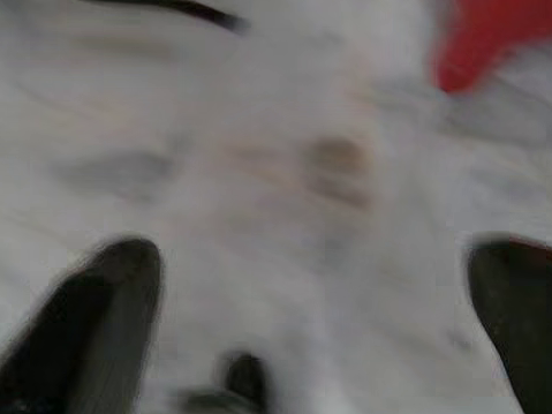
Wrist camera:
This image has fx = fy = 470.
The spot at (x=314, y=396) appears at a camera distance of 23.1 inches.
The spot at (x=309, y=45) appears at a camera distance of 30.0 inches.
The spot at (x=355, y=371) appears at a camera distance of 23.3 inches.
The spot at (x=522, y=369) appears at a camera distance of 3.3 inches.
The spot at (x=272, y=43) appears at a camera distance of 30.3 inches.
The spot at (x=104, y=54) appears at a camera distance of 30.8 inches.
